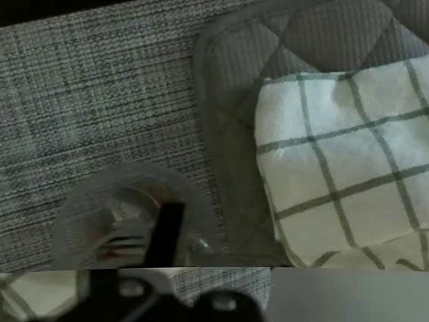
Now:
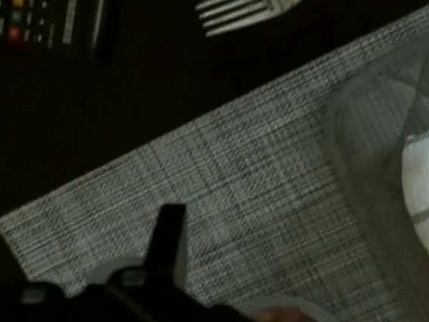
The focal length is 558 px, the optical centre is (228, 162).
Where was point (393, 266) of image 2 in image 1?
[227, 194]
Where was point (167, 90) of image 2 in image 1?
out of view
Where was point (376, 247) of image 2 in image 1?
[216, 174]
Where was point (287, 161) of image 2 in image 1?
[152, 78]
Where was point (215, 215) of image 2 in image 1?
[68, 117]
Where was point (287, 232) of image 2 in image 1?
[137, 147]
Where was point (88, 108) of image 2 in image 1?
out of view
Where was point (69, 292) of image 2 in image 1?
out of view
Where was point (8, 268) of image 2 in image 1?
out of view
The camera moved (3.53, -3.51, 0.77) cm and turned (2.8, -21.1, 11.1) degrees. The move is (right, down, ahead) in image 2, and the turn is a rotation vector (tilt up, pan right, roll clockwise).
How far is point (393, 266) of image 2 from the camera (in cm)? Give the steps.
Match in image 1: (227, 194)
Lens distortion: small
Corrected for the turn = (227, 194) rotated by (-2.8, 21.1, -11.1) degrees = (451, 203)
Parallax in y = 203 - 266 = -63 px
Pixels from centre = 203 - 162 = 41 px
Depth = (focal length × move down - pixels from centre × move ahead) / parallax = (558 × (-3.51) - 41 × 0.77) / (-63) = (-1958.58 - 31.57) / (-63) = -1990.15 / (-63) = 31.6 cm
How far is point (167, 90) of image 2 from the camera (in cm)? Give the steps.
Match in image 1: out of view, so can't triangulate
Depth ≈ 31.9 cm
